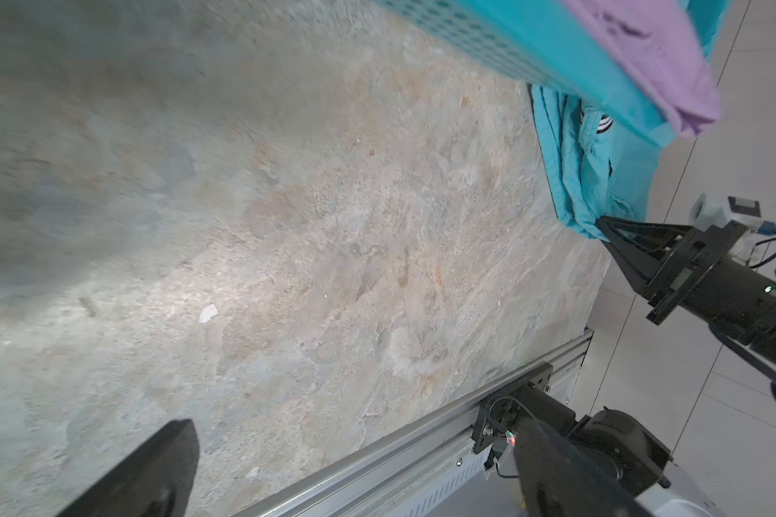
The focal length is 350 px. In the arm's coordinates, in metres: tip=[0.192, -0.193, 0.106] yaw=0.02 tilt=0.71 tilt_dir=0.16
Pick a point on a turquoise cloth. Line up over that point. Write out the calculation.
Turquoise cloth: at (601, 165)
Where the gripper would land: (231, 276)
Offset right in the picture ≈ 0.373 m
Offset up in the picture ≈ 0.000 m
Picture right, in the arm's axes = (cos(yaw), sin(yaw)) = (cos(0.02), sin(0.02)) = (1.000, 0.020)
Picture up, in the arm's axes = (-sin(yaw), cos(yaw)) = (-0.020, 1.000)
Move = offset right * picture right + offset up * picture up = 0.373 * (1.000, 0.020) + 0.000 * (-0.020, 1.000) = (0.373, 0.007) m
Goal = tip + move = (0.192, -0.193) + (0.373, 0.007) = (0.565, -0.186) m
Length of the move = sqrt(0.373^2 + 0.007^2) = 0.373 m
Lined up before the move (within 0.02 m)? 0.373 >= 0.02, so no
